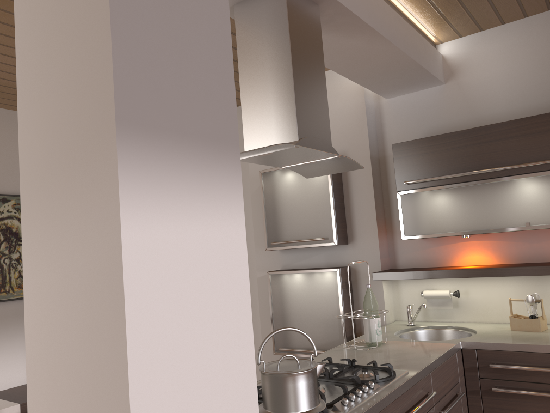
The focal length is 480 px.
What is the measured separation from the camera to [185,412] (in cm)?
106

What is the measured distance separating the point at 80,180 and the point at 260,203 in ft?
9.01

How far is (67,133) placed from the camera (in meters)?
1.11

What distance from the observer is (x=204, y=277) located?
45.6 inches

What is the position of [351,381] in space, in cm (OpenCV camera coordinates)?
(29, 68, 187)

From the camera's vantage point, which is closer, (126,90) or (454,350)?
(126,90)

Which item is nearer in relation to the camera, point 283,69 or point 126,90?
point 126,90

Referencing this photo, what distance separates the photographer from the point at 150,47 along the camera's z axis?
1104 mm

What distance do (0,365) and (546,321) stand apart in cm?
362

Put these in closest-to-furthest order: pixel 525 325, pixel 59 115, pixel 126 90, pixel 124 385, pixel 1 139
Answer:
1. pixel 124 385
2. pixel 126 90
3. pixel 59 115
4. pixel 525 325
5. pixel 1 139

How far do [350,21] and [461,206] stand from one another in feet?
4.12

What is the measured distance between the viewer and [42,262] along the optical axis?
3.79 feet

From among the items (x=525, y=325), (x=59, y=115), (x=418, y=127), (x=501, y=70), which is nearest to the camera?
(x=59, y=115)

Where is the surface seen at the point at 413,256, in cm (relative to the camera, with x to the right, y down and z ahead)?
(93, 33, 322)

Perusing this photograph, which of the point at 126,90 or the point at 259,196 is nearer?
the point at 126,90

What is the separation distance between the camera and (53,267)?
1126 millimetres

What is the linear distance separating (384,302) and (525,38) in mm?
1822

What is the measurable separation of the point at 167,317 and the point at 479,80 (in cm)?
267

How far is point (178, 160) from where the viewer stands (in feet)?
3.72

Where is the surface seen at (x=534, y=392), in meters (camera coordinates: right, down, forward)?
(1.22, 0.87, 2.27)

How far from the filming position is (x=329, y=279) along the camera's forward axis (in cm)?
324

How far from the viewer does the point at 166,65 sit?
1138mm

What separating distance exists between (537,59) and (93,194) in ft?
9.04
